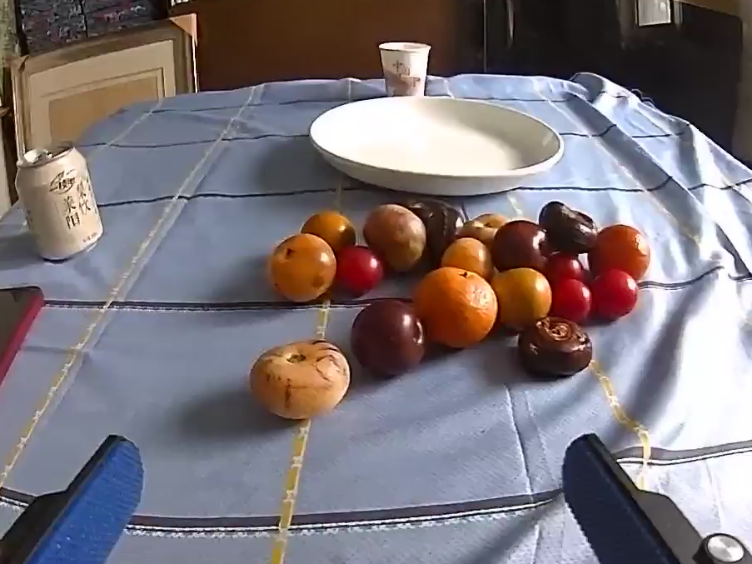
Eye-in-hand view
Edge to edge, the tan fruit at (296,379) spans 47 millimetres.
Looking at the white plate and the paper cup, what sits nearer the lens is the white plate.
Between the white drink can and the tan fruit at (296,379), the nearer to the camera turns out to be the tan fruit.
